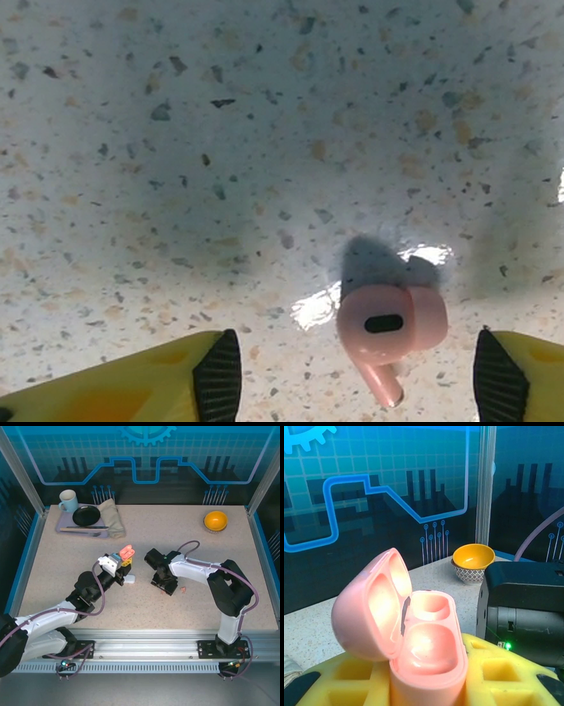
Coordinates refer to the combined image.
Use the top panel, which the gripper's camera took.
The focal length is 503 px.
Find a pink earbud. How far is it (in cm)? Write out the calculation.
Location: (389, 325)
Edge pixels: (342, 302), (412, 350)
Span in pixels = sqrt((412 - 342)^2 + (350 - 302)^2) = 85 px
Actual span ≈ 1.6 cm
Depth = focal length * actual span / span in pixels = 503 * 1.6 / 85 = 9.5 cm
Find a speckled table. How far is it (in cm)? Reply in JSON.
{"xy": [194, 51], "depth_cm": 8.7}
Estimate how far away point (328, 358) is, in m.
0.113
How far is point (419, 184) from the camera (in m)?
0.094
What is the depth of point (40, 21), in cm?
8.7
